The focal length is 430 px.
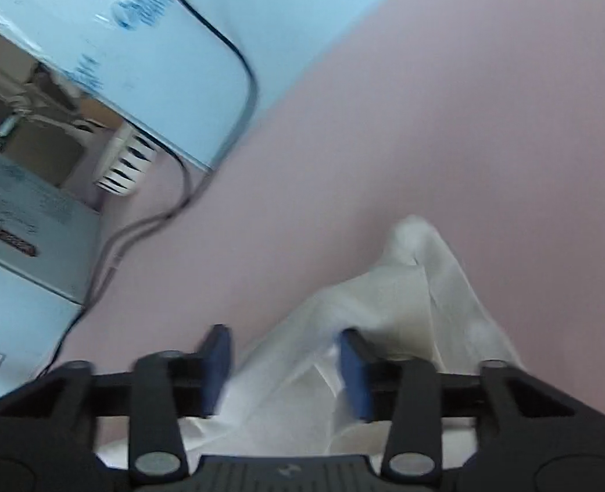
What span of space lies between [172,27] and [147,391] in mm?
286

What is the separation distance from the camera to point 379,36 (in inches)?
11.35

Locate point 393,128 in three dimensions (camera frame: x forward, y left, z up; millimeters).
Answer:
(235, -51, 65)

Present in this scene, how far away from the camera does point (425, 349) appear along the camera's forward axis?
0.123 m

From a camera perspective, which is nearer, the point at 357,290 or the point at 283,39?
the point at 357,290

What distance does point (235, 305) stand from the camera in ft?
0.858

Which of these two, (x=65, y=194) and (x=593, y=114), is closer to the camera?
(x=593, y=114)

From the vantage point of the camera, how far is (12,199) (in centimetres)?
45.3

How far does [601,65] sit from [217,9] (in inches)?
10.12

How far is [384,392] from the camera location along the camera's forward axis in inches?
3.67

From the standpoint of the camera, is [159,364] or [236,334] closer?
[159,364]

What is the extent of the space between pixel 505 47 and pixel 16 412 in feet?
0.825

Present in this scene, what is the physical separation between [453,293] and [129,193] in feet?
1.503

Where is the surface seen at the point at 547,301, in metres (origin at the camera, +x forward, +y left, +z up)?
(0.135, -0.086, -0.020)

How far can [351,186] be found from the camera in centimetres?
23.8

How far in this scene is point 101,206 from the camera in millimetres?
612

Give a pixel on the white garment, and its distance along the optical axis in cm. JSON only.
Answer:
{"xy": [401, 343], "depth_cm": 12.6}

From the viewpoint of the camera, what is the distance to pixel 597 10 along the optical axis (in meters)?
0.161
